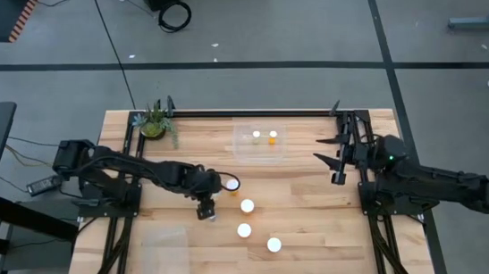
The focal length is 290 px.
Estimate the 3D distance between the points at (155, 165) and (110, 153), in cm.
11.2
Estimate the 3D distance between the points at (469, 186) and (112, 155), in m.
0.914
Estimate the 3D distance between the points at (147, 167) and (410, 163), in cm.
72.6
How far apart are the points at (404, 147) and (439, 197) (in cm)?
23.4
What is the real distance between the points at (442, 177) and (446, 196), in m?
0.092
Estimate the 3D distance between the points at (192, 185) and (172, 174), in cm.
6.6
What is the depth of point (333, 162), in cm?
79.9
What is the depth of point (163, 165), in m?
0.759
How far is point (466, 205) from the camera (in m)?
0.809
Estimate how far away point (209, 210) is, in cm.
88.5
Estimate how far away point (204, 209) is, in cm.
89.3
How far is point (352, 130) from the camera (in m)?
0.797
